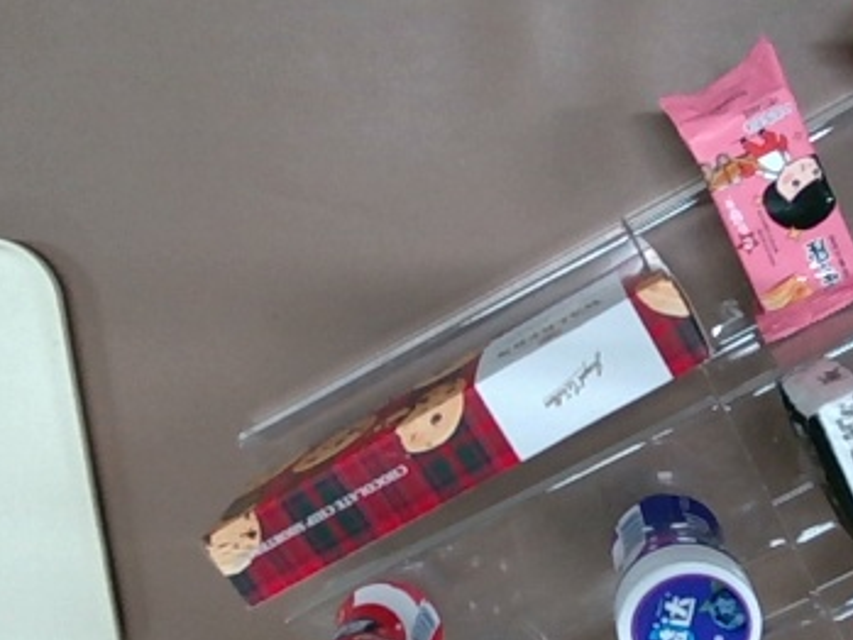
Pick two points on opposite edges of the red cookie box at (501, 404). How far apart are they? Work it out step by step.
Actual span ≈ 23.6 cm
Endpoints: (216, 563), (686, 302)
Span in the image = √((686 - 216)² + (563 - 302)²) = 538 px
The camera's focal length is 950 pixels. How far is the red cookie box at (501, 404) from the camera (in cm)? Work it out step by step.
Depth = focal length × actual span / span in the image = 950 × 23.6 / 538 = 41.7 cm
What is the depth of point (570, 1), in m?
0.458
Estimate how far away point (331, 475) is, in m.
0.409
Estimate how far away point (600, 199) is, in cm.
48.0
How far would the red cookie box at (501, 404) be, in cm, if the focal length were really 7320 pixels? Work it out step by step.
Depth = focal length × actual span / span in the image = 7320 × 23.6 / 538 = 321.1 cm
